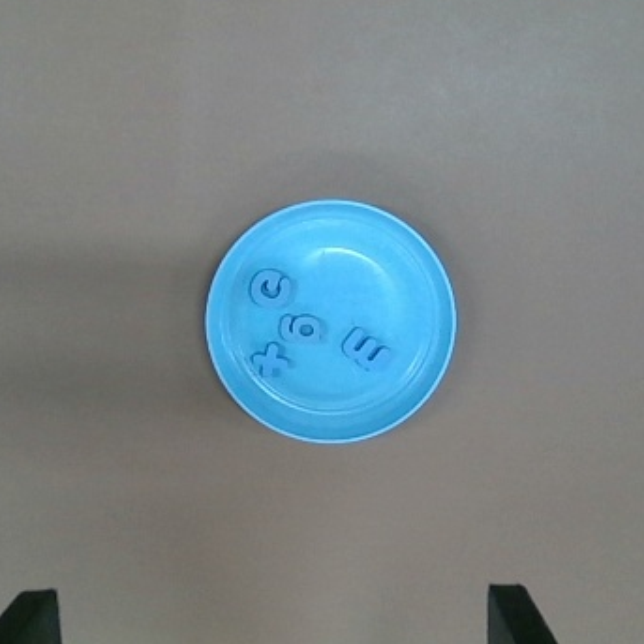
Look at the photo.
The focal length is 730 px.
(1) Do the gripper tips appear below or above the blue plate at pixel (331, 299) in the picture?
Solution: Below.
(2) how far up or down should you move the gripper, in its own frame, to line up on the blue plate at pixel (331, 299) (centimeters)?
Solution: 3.9cm up.
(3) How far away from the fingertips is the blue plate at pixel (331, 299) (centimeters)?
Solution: 43.9cm.
